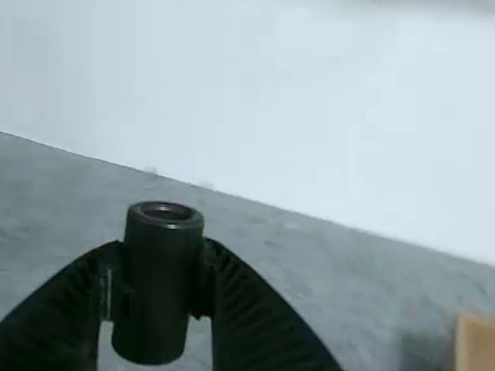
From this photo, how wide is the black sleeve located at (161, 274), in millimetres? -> About 20 mm, judging by the image.
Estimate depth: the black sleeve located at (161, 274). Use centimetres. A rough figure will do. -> Close to 11 cm.
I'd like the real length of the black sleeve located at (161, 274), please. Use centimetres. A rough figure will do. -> Roughly 4 cm.
